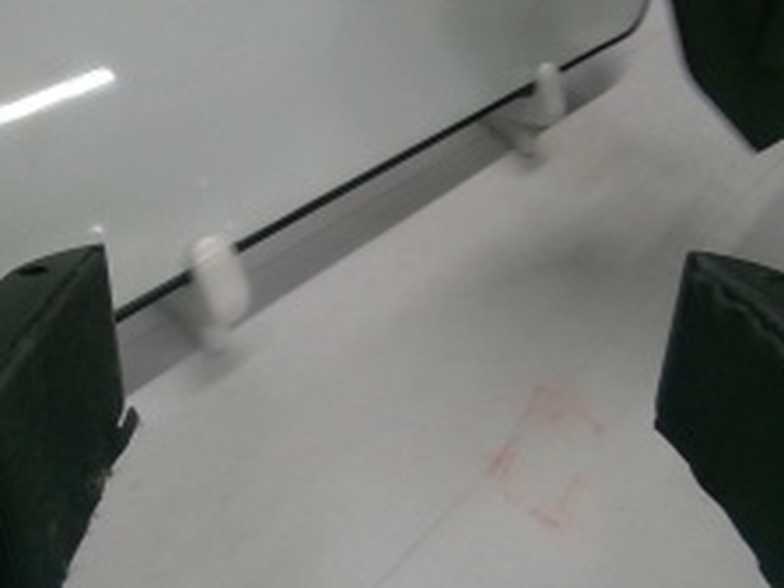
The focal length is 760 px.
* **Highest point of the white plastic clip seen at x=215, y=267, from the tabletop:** 34 mm.
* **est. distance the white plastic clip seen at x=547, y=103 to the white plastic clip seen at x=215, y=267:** 166 mm.
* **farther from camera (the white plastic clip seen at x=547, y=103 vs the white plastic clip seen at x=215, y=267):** The white plastic clip seen at x=547, y=103.
